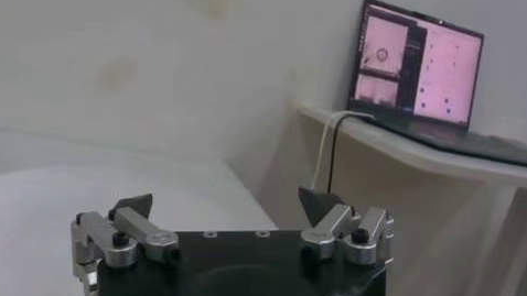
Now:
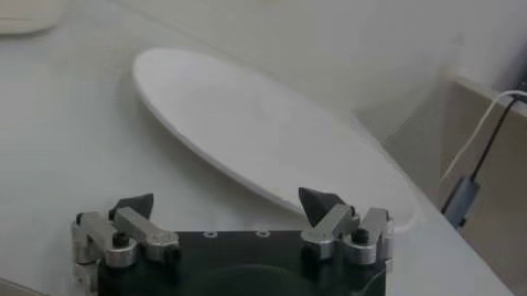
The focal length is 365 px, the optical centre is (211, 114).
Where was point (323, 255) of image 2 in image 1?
on the gripper
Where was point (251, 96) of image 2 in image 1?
[95, 194]
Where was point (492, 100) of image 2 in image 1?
[325, 124]
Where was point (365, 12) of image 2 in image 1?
[204, 71]
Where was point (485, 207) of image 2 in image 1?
[362, 208]
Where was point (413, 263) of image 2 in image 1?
out of view
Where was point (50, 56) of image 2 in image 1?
out of view
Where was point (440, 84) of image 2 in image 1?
[290, 115]
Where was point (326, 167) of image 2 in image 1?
hidden
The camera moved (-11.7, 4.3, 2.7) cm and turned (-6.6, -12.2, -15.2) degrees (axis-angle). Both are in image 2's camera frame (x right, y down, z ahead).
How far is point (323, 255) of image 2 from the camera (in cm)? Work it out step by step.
In image 1: it moves with the camera, so can't triangulate
Estimated depth ~ 14.7 cm
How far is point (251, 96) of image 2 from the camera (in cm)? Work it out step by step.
In image 1: (95, 194)
Lens distortion: small
Corrected for the turn = (95, 194) rotated by (6.6, 12.2, 15.2) degrees = (166, 127)
Parallax in x = 166 - 251 = -85 px
Pixels from centre = 166 - 211 = -45 px
Depth = (focal length * move right - pixels from centre * move ahead) / parallax = (365 * (-11.7) - (-45) * 2.7) / (-85) = (-4270.5 - (-121.5)) / (-85) = -4149 / (-85) = 48.8 cm
